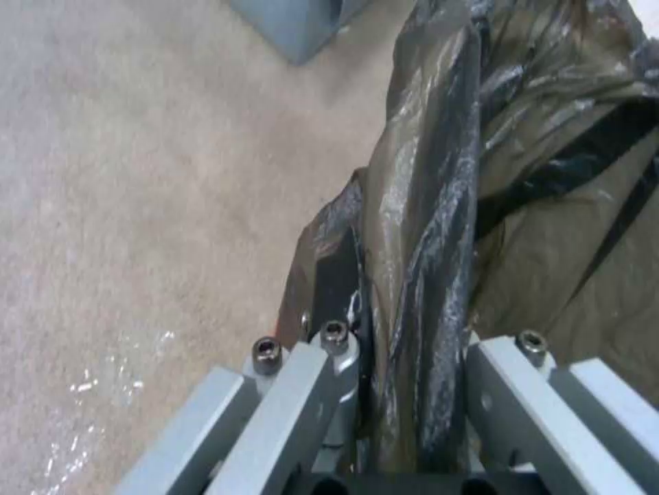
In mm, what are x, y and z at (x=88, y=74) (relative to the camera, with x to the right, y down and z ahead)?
(-269, -150, 374)

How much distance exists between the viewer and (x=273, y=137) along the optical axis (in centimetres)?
42.4

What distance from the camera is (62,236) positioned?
1.012ft

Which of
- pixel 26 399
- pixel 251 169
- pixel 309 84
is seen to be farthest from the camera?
pixel 309 84

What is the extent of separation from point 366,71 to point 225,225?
0.985 feet

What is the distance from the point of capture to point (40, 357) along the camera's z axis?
0.893 ft

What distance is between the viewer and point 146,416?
0.281m

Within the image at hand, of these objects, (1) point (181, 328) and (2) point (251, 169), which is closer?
(1) point (181, 328)

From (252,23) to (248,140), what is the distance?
0.155m

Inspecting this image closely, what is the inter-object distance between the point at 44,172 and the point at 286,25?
299 mm

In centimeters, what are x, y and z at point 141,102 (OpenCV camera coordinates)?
(-21.3, -12.9, 38.3)

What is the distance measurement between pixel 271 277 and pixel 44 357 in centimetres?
19.6

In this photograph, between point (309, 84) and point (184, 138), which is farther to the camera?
point (309, 84)

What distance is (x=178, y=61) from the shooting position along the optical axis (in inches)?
16.41

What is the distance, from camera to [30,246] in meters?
0.298

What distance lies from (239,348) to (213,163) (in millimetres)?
164

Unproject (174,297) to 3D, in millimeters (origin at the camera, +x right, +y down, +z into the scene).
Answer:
(-147, 31, 320)

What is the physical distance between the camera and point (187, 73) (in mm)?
415

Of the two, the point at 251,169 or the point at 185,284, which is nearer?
the point at 185,284

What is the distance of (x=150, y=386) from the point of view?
28.9cm

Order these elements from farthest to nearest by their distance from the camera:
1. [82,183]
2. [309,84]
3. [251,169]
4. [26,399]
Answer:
[309,84]
[251,169]
[82,183]
[26,399]

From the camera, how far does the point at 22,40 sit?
1.192ft

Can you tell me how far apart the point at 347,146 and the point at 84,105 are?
0.307m
